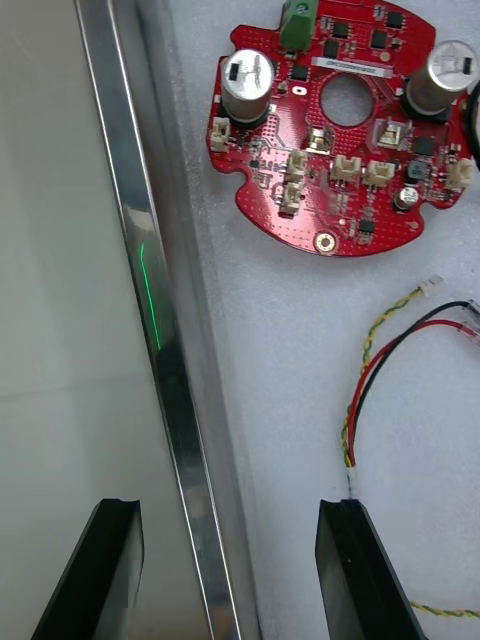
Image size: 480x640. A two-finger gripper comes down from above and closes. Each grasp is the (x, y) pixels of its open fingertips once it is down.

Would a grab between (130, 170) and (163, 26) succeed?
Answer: No

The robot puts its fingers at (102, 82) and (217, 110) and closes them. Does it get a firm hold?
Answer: No

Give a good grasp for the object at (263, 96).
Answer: [[183, 101], [298, 126]]

